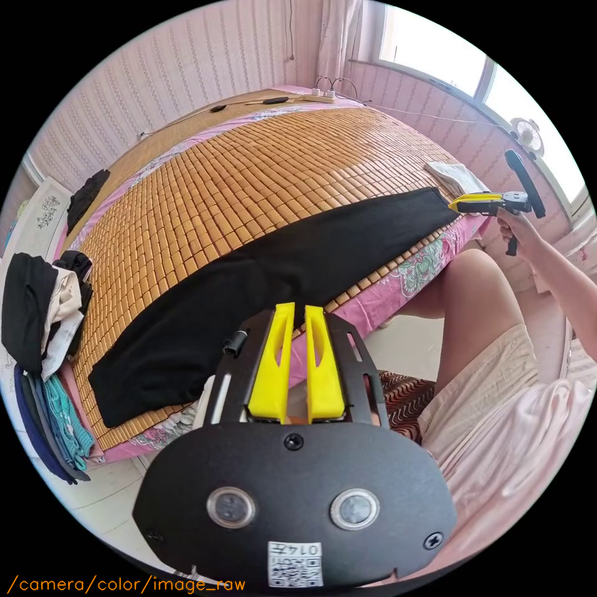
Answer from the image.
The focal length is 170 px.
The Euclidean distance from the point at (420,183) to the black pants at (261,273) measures 56.1 cm.
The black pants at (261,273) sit 30.2 cm from the camera.
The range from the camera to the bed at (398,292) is 32.1 cm.
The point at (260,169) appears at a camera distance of 41.0 cm.
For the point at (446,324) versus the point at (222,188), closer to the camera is the point at (446,324).
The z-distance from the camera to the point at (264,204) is 36.3 cm.
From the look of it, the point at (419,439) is 23.1 cm from the camera.
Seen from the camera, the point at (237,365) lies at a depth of 7.6 cm.
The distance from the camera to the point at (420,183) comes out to 39.2 cm.
